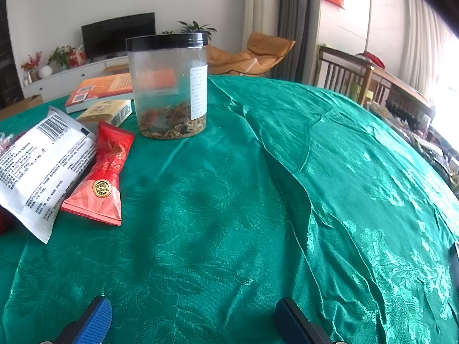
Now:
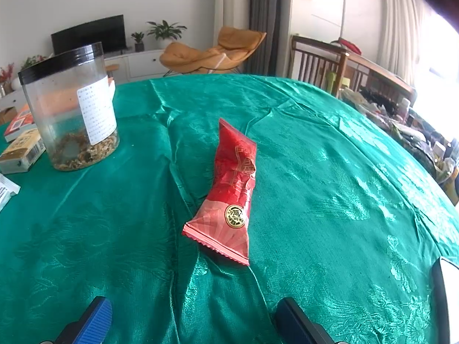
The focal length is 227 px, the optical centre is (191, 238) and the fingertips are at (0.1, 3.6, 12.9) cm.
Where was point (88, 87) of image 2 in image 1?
[198, 68]
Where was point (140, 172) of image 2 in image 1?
[238, 147]
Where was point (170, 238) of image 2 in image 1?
[281, 198]
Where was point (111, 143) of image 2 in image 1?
[203, 122]
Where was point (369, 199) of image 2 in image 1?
[403, 193]
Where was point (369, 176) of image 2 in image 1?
[400, 177]
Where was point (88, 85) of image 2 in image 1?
[199, 67]
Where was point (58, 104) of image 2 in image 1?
[163, 78]
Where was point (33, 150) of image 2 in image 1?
[116, 117]
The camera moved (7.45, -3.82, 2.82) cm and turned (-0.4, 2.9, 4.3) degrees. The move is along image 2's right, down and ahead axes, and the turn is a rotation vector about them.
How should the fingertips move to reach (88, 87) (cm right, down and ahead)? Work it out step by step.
Match in image 1: (198, 68)
Lens distortion: too large to triangulate
Depth ≈ 14.9 cm
Right of the camera ≈ -8.9 cm
Down from the camera ≈ -13.1 cm
Offset = (right, down, depth) - fingertips = (-8.9, -13.1, 14.9) - (0.1, 3.6, 12.9) = (-9.0, -16.7, 2.0) cm
Between the fingers? no
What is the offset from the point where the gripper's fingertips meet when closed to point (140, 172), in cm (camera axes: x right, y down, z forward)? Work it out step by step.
Match in image 1: (238, 147)
Lens distortion: too large to triangulate
Depth ≈ 18.8 cm
Right of the camera ≈ -4.5 cm
Down from the camera ≈ -5.8 cm
Offset = (right, down, depth) - fingertips = (-4.5, -5.8, 18.8) - (0.1, 3.6, 12.9) = (-4.6, -9.4, 5.9) cm
Between the fingers? no
